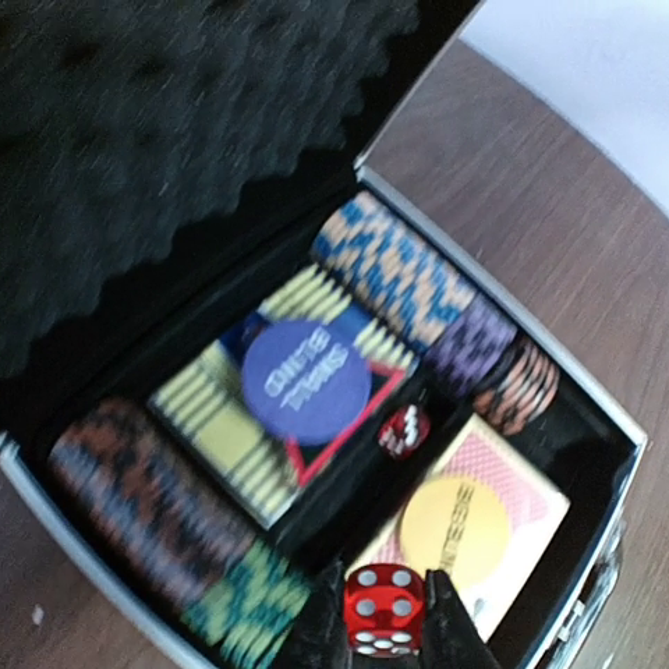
Is the purple button @ (x=305, y=375) or is the red die @ (x=383, y=593) the farther one from the camera? Answer in JSON.
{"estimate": "purple button"}
the purple button @ (x=305, y=375), width
In cm, please. Answer in JSON.
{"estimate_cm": 4.6}
